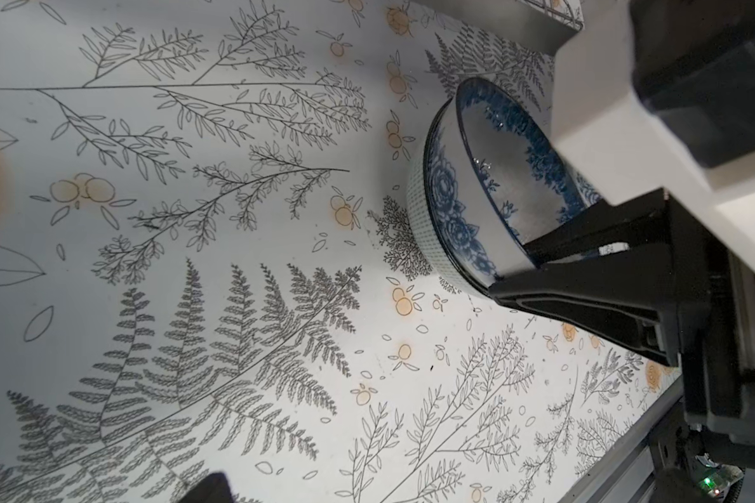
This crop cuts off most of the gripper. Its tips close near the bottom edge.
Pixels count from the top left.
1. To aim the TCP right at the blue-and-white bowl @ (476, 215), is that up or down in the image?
It has to go up to point at the blue-and-white bowl @ (476, 215).
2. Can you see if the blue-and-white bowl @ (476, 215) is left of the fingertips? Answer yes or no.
No.
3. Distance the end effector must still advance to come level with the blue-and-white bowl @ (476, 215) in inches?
3.9 inches more.
